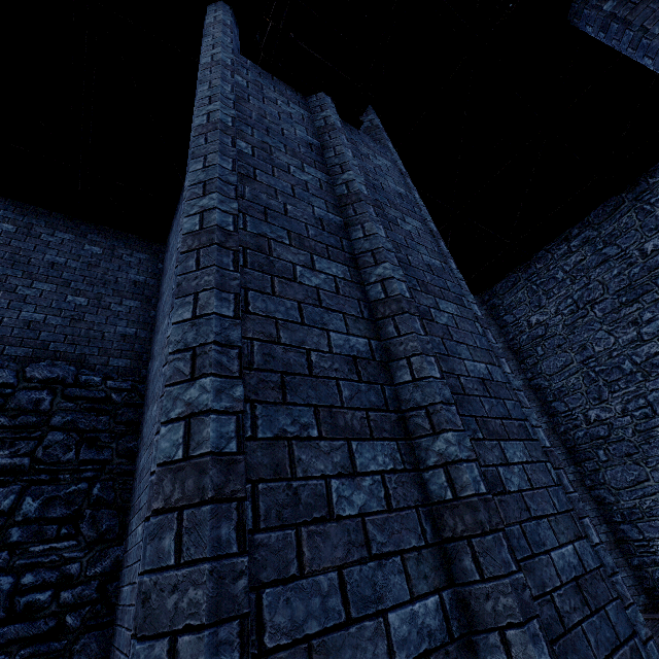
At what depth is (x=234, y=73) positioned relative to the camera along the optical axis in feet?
12.6

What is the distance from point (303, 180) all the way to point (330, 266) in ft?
3.88

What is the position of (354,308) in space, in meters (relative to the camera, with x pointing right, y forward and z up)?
(0.20, 2.57, 0.16)

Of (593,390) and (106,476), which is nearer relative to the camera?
(106,476)

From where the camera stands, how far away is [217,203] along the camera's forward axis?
236 cm

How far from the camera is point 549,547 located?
2268 mm

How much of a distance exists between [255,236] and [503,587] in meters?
2.54

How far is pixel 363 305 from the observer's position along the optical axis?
105 inches

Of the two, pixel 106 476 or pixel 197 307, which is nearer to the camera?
pixel 197 307

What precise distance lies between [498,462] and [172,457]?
7.45ft

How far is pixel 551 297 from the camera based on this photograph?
1114 centimetres

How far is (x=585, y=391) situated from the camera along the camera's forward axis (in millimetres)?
9875

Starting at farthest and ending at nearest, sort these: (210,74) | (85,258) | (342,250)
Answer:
(85,258) > (210,74) > (342,250)

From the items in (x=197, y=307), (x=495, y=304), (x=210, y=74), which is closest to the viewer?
(x=197, y=307)

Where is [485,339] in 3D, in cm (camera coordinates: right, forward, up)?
(169, 357, -11)

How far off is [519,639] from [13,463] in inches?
243

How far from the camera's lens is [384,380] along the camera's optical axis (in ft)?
7.53

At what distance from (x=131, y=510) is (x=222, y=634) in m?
4.76

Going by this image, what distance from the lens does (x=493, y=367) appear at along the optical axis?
3.31m

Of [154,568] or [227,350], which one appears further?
[227,350]

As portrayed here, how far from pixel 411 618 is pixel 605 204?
1317 cm

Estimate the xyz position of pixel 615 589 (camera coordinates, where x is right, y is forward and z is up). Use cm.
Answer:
(208, 240, -189)

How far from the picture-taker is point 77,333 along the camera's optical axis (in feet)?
20.9
